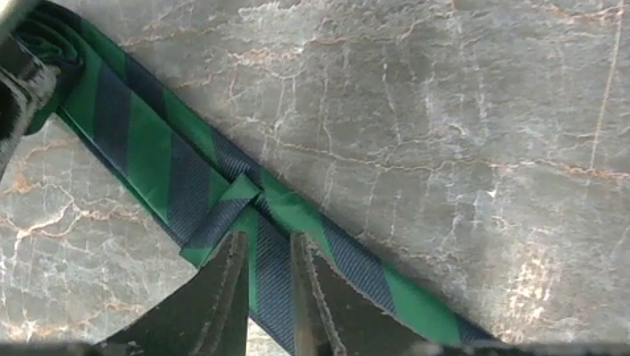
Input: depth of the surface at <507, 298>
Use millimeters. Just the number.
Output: 234
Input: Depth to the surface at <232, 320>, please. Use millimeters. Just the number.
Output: 93
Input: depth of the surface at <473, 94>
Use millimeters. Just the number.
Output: 240
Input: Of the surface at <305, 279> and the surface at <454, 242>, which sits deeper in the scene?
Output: surface at <454, 242>
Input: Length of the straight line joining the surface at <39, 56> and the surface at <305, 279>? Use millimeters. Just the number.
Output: 212
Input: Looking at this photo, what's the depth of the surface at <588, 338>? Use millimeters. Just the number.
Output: 226
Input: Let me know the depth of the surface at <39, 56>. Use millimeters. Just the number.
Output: 260
